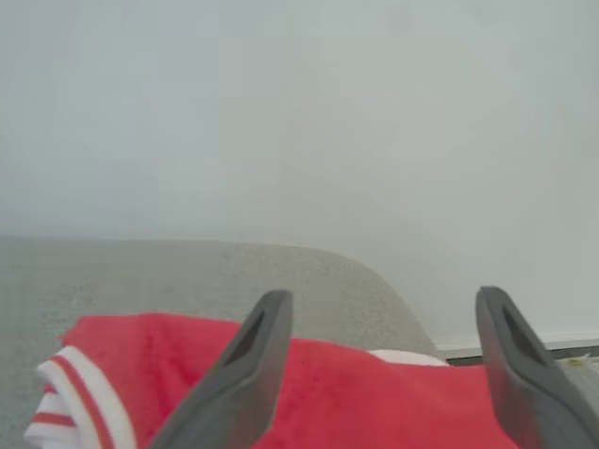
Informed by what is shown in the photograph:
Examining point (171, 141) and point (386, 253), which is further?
point (386, 253)

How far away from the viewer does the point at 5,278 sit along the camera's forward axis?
28.0cm

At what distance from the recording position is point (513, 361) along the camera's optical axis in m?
0.08

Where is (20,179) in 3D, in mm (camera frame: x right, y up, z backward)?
(-242, 37, -474)

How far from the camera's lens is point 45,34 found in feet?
1.41

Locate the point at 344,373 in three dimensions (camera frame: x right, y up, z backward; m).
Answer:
(0.021, -0.072, -0.219)

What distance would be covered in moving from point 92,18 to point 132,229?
7.48 inches

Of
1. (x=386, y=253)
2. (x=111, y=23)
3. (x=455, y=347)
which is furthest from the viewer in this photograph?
(x=455, y=347)

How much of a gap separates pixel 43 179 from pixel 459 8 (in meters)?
0.43

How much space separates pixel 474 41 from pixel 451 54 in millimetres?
29

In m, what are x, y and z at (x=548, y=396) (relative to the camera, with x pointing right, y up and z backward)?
(0.041, -0.029, -0.068)

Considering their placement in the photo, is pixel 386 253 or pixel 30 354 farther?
pixel 386 253

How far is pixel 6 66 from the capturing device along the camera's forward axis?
0.43 meters

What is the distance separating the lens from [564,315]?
0.76 m

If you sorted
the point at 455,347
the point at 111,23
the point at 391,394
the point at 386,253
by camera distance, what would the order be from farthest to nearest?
the point at 455,347, the point at 386,253, the point at 111,23, the point at 391,394

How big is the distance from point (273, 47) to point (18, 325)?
1.055 ft

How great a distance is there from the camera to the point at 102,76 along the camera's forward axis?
44.9 cm

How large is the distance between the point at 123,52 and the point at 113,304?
253 millimetres

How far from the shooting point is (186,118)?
47.7 centimetres

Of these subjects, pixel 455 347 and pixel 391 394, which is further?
pixel 455 347

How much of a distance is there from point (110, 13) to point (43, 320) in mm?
279

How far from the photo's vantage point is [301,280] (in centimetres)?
36.4

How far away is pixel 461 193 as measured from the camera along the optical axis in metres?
0.58
